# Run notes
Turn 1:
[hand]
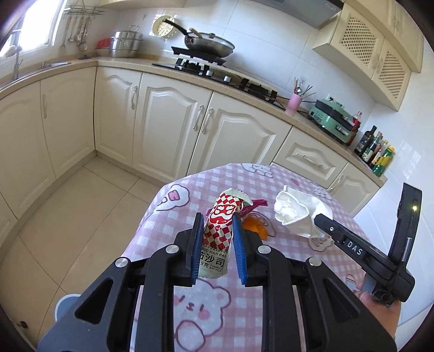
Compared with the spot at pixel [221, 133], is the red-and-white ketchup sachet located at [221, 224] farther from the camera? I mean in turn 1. No
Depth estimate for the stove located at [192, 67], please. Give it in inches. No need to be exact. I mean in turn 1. 34 inches
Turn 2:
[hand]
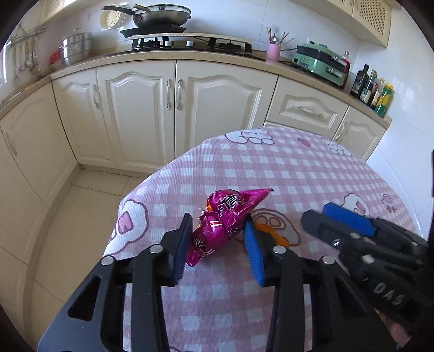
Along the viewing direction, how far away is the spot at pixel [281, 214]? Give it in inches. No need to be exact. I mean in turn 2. 6 inches
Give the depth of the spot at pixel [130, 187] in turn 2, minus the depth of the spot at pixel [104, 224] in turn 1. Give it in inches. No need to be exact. 8 inches
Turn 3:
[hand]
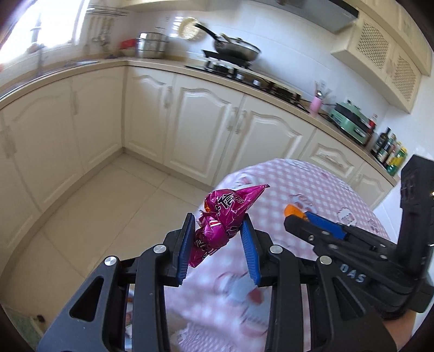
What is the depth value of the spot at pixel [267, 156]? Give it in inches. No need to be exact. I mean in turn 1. 32 inches
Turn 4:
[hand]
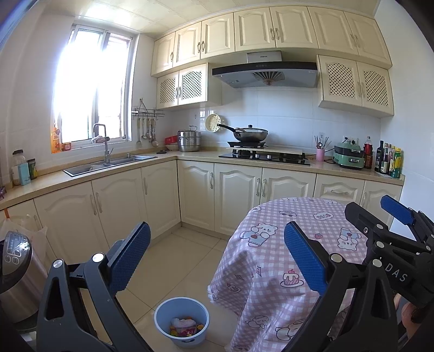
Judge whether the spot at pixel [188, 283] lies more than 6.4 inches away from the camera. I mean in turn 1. No
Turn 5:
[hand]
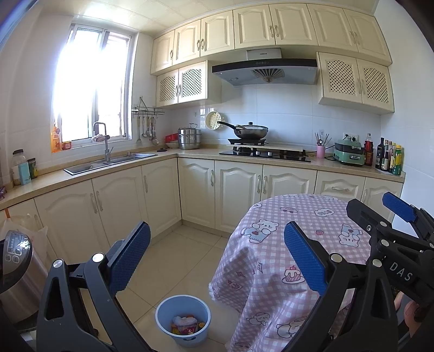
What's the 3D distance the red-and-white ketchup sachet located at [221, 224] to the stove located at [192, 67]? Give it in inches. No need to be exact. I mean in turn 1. 41 inches
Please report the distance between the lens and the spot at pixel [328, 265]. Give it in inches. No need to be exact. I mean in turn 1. 8 inches
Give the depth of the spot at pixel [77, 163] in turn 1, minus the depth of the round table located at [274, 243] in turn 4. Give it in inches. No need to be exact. 20 inches
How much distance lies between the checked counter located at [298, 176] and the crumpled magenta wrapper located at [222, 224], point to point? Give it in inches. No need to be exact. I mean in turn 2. 6 inches
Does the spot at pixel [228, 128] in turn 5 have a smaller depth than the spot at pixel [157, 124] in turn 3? No
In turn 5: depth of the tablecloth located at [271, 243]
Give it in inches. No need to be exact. 15 inches
